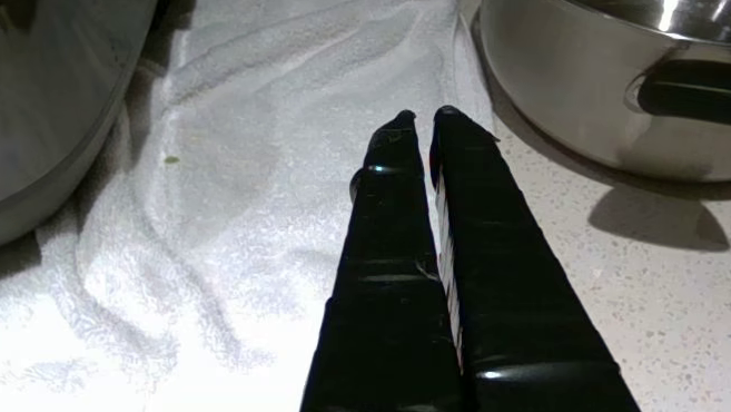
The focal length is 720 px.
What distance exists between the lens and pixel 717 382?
288 mm

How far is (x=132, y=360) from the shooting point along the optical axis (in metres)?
0.299

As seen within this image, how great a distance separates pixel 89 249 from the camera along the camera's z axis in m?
0.335

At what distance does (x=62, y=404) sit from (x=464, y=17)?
0.316 m

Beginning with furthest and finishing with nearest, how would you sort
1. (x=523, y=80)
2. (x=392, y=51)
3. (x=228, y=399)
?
(x=392, y=51) > (x=523, y=80) > (x=228, y=399)

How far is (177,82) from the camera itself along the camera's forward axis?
0.413m

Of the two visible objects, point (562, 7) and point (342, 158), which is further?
point (342, 158)

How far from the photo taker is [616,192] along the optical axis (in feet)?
1.172

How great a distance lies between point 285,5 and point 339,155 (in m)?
0.139

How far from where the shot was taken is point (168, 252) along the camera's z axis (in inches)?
13.28

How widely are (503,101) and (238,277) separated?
181 millimetres

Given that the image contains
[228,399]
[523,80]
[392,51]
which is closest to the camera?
[228,399]

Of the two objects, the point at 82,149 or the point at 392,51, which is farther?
the point at 392,51

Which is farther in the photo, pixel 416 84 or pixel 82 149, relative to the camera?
pixel 416 84

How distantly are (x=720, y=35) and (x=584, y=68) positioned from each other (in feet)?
0.502

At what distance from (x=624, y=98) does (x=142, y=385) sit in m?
0.241

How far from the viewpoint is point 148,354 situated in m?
0.301

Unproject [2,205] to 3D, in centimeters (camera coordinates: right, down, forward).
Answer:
(-14.8, -0.1, 29.6)

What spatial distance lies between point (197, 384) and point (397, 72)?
0.217m

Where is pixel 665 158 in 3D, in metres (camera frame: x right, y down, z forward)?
(0.142, -0.023, 0.335)

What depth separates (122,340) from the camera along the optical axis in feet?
1.003

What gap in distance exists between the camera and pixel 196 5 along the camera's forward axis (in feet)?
1.534

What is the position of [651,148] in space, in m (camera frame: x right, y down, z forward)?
(0.135, -0.027, 0.335)
